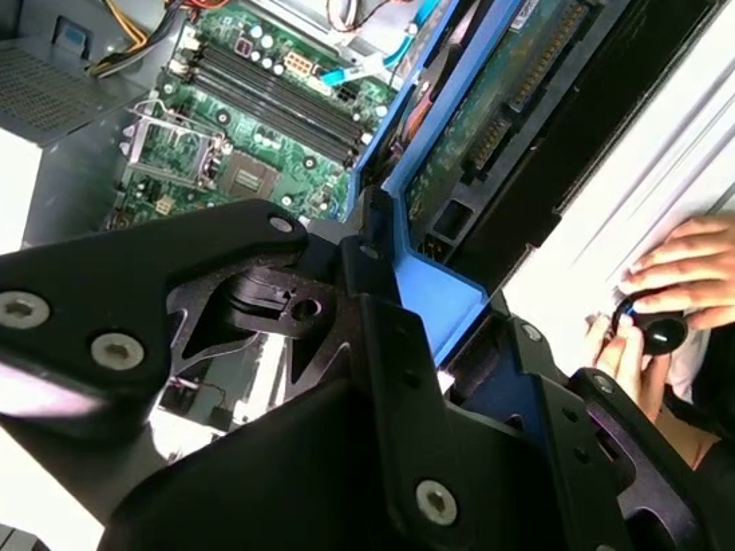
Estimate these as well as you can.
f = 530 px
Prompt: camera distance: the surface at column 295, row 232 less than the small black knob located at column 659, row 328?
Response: Yes.

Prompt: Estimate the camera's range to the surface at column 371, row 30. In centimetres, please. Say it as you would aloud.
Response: Thirty-nine centimetres.

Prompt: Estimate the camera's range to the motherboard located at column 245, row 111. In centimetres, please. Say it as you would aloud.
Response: Forty-one centimetres.

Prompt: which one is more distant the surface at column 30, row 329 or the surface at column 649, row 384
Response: The surface at column 649, row 384.

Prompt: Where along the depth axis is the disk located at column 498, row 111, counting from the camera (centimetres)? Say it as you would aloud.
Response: Thirteen centimetres.

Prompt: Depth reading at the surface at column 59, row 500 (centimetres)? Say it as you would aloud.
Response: Six centimetres.

